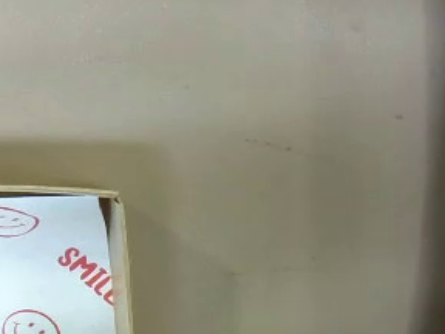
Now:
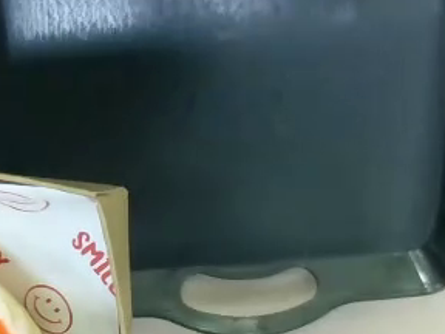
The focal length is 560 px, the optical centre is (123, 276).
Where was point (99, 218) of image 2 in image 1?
moved
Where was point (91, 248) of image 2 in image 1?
moved
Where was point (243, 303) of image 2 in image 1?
out of view
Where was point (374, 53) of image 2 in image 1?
out of view
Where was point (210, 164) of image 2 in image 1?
out of view
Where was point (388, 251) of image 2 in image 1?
out of view
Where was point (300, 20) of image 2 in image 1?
out of view
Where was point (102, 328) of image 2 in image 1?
moved
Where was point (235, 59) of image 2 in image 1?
out of view
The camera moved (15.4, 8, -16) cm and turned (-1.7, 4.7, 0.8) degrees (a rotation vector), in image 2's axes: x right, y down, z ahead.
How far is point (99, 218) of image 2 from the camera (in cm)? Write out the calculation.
In image 1: it moved, so can't triangulate
Depth by eye ≈ 13.1 cm
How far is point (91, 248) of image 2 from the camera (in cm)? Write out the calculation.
In image 1: it moved, so can't triangulate
Depth by eye ≈ 13.5 cm
